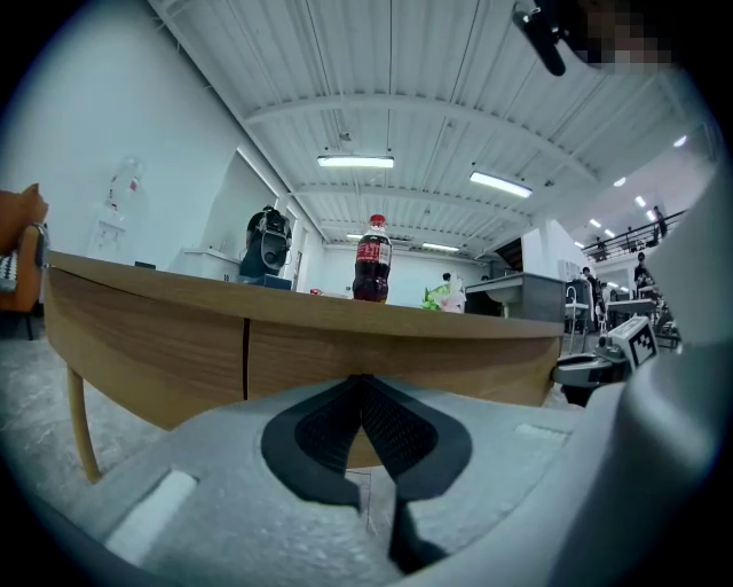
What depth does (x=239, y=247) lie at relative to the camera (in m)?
2.523

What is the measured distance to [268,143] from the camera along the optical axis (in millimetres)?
2184

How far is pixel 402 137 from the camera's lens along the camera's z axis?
2.019m

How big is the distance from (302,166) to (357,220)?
2320 mm

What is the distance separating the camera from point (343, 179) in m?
3.204

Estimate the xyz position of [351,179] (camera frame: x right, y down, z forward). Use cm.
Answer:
(-23.2, -226.7, 319.4)

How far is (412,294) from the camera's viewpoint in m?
5.134

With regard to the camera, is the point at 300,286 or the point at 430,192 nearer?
the point at 430,192

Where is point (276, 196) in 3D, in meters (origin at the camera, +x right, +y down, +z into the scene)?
(-1.886, -2.054, 3.314)

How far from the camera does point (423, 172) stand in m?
2.697

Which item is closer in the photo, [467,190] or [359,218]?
[467,190]

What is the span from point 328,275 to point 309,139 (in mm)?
3767

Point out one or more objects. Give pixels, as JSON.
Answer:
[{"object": "drawer", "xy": [458, 350]}]

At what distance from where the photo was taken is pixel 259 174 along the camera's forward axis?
2567 mm

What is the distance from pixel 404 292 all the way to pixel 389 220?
2178 mm

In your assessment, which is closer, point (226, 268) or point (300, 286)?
point (226, 268)

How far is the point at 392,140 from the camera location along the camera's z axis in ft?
6.909

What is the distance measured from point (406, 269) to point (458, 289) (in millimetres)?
5093
